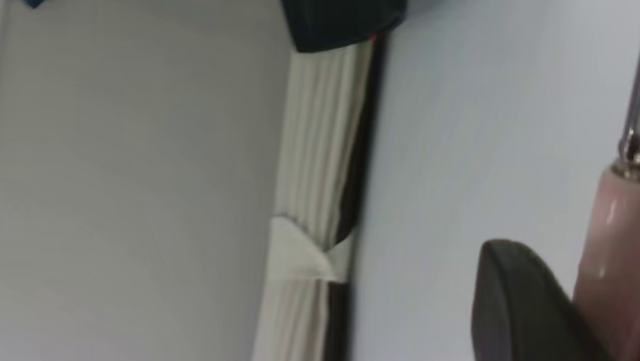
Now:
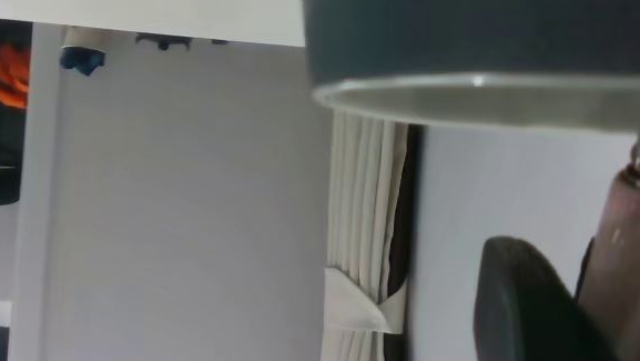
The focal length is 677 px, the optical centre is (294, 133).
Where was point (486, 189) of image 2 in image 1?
[447, 119]
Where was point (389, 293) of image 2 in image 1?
[337, 240]
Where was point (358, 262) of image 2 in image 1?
[308, 210]
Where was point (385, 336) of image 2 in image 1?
[330, 284]
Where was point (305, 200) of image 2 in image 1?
[255, 154]
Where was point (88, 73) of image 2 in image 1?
[34, 6]
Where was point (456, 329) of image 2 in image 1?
[406, 265]
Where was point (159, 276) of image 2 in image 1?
[97, 221]
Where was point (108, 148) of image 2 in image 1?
[51, 85]
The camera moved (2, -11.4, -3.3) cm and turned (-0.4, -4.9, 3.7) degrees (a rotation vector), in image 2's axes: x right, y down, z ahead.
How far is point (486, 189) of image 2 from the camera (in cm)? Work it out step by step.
In image 1: (447, 119)
Lens distortion: small
Corrected for the turn = (447, 119) rotated by (0.4, 4.9, -3.7) degrees = (508, 102)
Disparity in y = 102 − 189 = -87 px
Pixels from centre = 102 − 133 = -31 px
Depth = (focal length × move down − pixels from centre × move ahead) / disparity = (677 × (-11.4) − (-31) × (-3.3)) / (-87) = (-7717.8 − 102.3) / (-87) = -7820.1 / (-87) = 89.9 cm
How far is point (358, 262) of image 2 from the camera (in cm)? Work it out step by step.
In image 1: (308, 210)
Lens distortion: small
Corrected for the turn = (308, 210) rotated by (0.4, 4.9, -3.7) degrees = (371, 203)
Disparity in y = 203 − 262 = -59 px
Pixels from centre = 203 − 133 = 70 px
Depth = (focal length × move down − pixels from centre × move ahead) / disparity = (677 × (-11.4) − 70 × (-3.3)) / (-59) = (-7717.8 − (-231)) / (-59) = -7486.8 / (-59) = 126.9 cm
